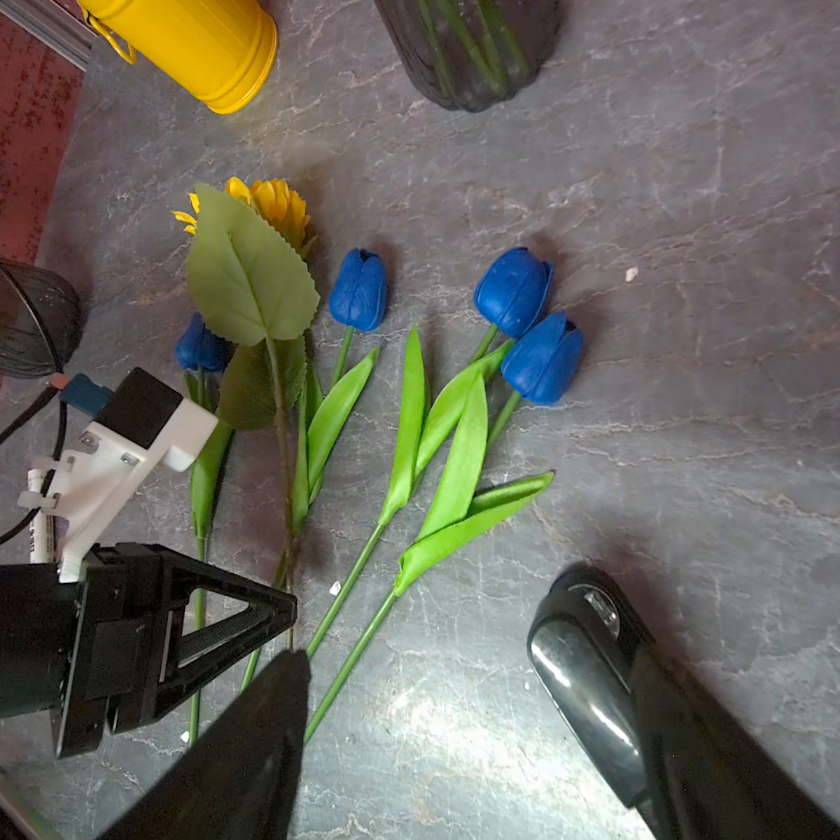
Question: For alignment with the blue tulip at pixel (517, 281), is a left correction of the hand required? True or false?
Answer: False

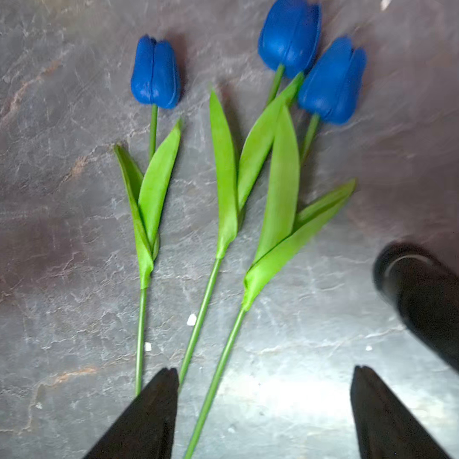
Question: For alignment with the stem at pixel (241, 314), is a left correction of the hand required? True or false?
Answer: True

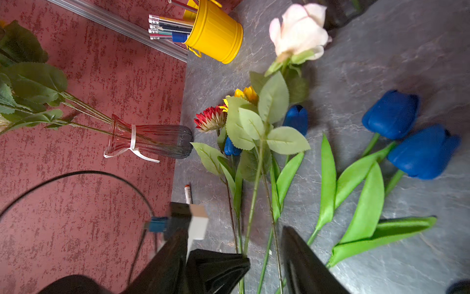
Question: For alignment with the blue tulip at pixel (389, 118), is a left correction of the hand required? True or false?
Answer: False

